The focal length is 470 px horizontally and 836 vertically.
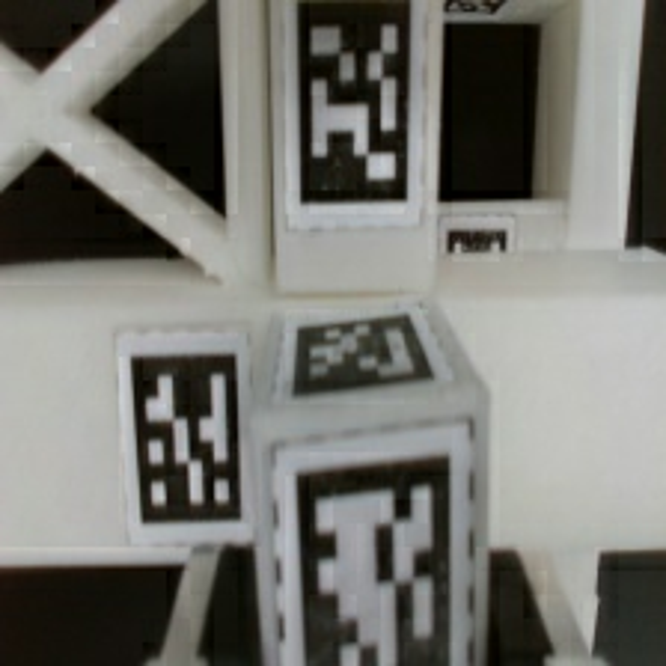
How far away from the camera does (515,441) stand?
9.3cm

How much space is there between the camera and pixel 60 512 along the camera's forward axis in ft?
0.307

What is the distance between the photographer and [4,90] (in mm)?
91

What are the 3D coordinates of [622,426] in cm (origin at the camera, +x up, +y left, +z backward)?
(-1.1, -5.6, -9.3)

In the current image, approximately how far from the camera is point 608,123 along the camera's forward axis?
0.152m

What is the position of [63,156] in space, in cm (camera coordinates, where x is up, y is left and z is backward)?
(1.9, 5.4, -9.3)

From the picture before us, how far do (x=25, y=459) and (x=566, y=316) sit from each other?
0.347ft

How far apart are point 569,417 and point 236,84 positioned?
75 mm

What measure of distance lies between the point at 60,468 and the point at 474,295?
82 millimetres

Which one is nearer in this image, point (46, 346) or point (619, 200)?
point (46, 346)

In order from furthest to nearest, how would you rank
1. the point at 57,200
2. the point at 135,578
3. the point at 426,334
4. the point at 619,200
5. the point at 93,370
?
the point at 135,578 > the point at 57,200 > the point at 619,200 > the point at 93,370 > the point at 426,334

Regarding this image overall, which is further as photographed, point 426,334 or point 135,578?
point 135,578

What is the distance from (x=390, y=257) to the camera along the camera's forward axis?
3.47 inches

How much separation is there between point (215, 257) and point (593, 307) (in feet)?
0.243

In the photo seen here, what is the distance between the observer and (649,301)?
0.090m

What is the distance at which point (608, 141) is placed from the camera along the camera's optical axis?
15.2 centimetres

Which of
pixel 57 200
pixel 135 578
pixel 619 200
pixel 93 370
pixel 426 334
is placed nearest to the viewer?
pixel 426 334

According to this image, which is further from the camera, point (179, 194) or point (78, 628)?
point (78, 628)

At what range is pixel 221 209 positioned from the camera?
0.185 metres

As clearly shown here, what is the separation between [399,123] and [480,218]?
86mm

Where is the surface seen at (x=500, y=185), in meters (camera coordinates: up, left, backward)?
(0.031, -0.064, -0.185)

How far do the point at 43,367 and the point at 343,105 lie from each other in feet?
0.207

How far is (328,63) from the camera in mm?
83
